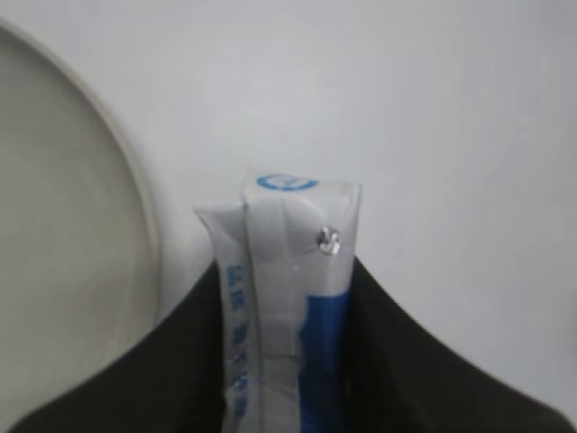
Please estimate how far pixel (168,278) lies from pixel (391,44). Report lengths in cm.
Around 13.7 centimeters.
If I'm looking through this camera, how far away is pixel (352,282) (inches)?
Around 4.0 inches.
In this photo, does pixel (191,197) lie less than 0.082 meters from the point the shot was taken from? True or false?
False.
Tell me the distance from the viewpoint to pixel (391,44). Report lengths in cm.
Around 19.1 centimeters.
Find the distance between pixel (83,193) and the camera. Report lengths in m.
Around 0.183 meters.
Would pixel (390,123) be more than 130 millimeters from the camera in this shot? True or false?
True.
